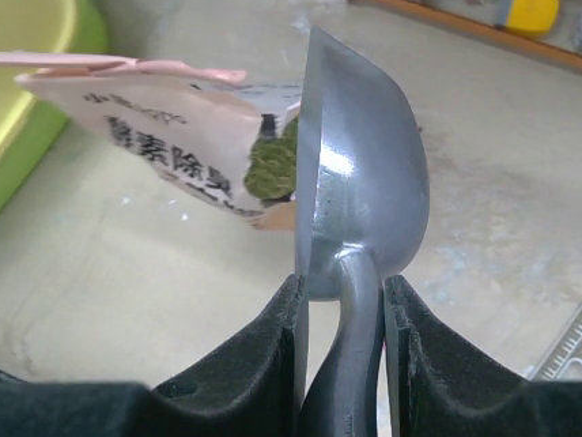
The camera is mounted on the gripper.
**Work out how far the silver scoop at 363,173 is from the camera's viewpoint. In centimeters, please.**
16.5 cm or so.

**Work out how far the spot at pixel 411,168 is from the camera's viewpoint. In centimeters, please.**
17.3 cm or so.

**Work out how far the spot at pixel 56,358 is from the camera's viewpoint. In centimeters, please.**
60.9 cm or so.

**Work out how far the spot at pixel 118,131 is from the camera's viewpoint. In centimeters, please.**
37.5 cm or so.

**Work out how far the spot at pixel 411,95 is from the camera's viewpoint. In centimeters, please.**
52.2 cm or so.

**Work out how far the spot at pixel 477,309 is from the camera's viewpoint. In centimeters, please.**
48.9 cm or so.

